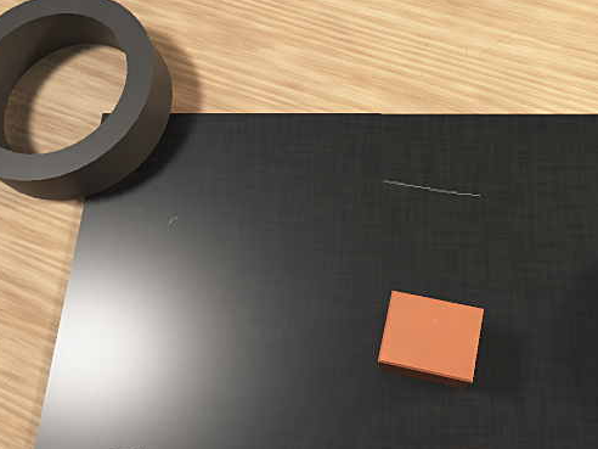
As the crow flies, the block at (x=430, y=340) to point (x=390, y=113) is 0.118 meters.
The photo places point (x=573, y=224) at a depth of 0.244 meters.
The range from the camera to the block at (x=430, y=340) is 0.204 meters.
From the viewpoint of this photo, point (x=390, y=113) is 0.275 meters away.
Seen from the camera, of point (x=333, y=172) and point (x=593, y=376) the further one is point (x=333, y=172).
The scene depth at point (x=144, y=135) is 0.277 meters.
